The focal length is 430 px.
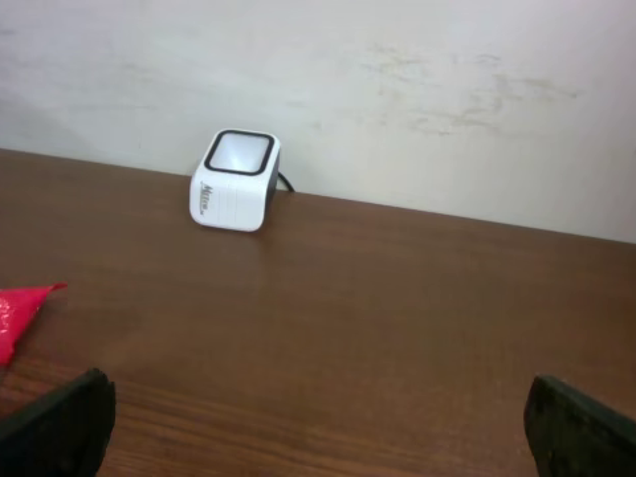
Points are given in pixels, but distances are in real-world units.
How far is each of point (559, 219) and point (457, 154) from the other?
17.5 centimetres

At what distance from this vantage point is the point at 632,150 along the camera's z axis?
1.783ft

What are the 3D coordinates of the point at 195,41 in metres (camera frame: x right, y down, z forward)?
(-0.162, -0.261, 0.566)

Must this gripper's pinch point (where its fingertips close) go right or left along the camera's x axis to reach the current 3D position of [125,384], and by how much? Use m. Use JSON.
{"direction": "left", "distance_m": 0.136}

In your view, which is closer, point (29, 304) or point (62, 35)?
point (29, 304)

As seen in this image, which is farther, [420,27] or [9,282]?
[420,27]

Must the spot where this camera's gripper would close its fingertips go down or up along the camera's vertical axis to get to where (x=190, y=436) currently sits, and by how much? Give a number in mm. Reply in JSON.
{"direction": "down", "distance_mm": 91}

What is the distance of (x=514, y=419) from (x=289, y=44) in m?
0.484

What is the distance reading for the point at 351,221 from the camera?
56.7 centimetres

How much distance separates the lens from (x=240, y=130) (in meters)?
0.613

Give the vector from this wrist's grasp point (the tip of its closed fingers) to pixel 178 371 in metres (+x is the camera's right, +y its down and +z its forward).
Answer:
(-0.104, 0.064, 0.224)

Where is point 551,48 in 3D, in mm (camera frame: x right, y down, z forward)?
(277, -225, 504)

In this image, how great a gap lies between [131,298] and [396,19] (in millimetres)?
433

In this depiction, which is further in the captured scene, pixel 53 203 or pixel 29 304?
pixel 53 203

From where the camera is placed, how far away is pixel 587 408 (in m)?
0.075

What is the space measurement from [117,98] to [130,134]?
0.053 meters

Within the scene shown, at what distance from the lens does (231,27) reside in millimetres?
550

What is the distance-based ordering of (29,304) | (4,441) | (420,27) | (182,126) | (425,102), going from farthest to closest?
(182,126) > (425,102) > (420,27) > (29,304) > (4,441)

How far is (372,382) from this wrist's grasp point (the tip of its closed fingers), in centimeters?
24.8

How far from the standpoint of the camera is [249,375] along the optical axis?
1.055ft

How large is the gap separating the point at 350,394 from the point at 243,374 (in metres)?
0.081

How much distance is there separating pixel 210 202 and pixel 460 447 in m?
0.358

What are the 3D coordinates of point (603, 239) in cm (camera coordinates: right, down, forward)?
(40.1, 0.1, 59.9)

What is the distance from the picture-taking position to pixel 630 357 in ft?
1.258

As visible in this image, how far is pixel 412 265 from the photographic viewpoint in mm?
486

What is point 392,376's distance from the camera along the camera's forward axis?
1.096 ft

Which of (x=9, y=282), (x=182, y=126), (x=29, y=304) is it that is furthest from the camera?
(x=182, y=126)
